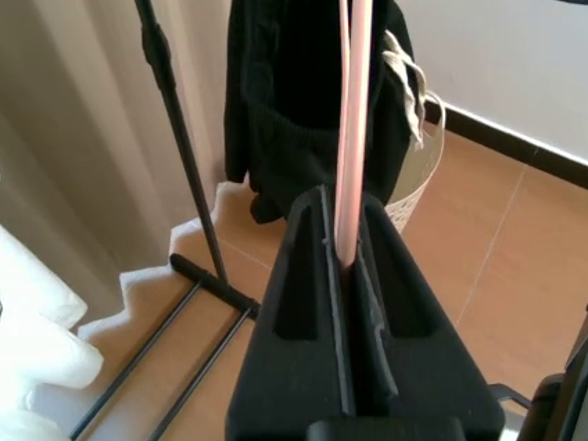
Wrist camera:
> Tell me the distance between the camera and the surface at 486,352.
approx. 115.1 centimeters
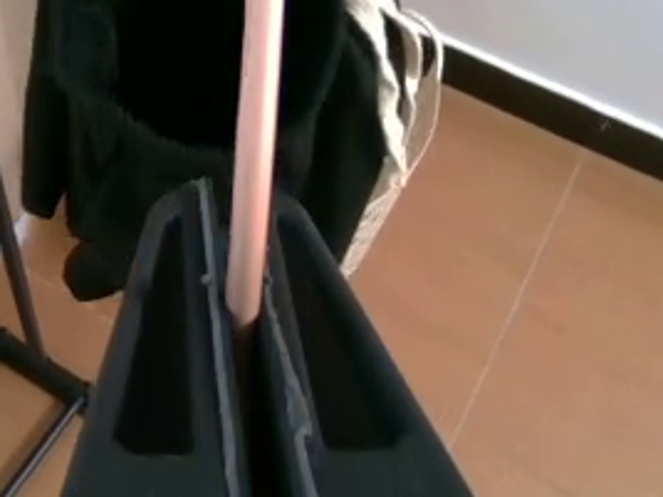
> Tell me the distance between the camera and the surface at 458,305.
approx. 138.1 centimeters
